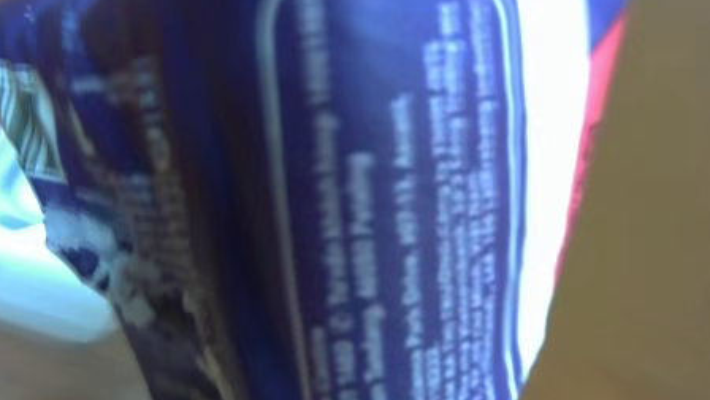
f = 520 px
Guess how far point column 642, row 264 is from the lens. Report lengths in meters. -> It's roughly 0.404 m from the lens.
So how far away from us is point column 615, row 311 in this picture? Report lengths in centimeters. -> 45.6 cm from the camera.
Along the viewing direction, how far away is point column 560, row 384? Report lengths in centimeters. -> About 49.7 cm from the camera.
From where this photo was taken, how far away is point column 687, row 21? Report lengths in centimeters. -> The camera is 25.8 cm from point column 687, row 21.
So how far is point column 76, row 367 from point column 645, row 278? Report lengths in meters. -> approx 0.417 m
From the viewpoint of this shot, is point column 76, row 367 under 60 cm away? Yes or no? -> yes
